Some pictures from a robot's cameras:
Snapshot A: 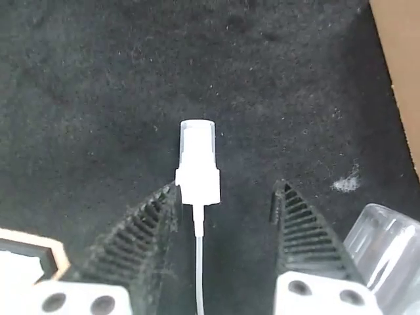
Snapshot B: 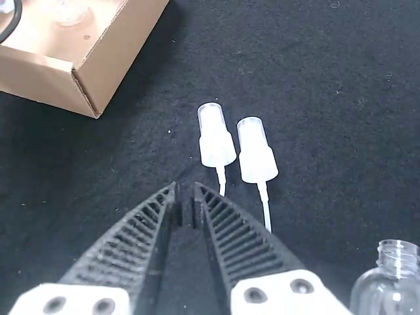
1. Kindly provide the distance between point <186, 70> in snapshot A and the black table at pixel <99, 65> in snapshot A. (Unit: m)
Somewhere around 0.048 m.
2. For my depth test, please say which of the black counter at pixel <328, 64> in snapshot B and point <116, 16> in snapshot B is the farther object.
The farther one is the black counter at pixel <328, 64> in snapshot B.
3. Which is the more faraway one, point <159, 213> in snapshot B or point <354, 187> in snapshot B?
The more distant is point <354, 187> in snapshot B.
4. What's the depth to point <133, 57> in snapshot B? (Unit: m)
Close to 0.247 m.
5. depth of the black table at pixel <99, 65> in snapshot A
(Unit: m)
About 0.164 m.
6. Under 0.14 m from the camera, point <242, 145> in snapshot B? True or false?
false
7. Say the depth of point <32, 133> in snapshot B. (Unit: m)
0.221 m or so.
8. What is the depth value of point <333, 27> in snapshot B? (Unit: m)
Its depth is about 0.263 m.
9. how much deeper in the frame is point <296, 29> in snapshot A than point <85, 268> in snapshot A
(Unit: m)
0.083 m.
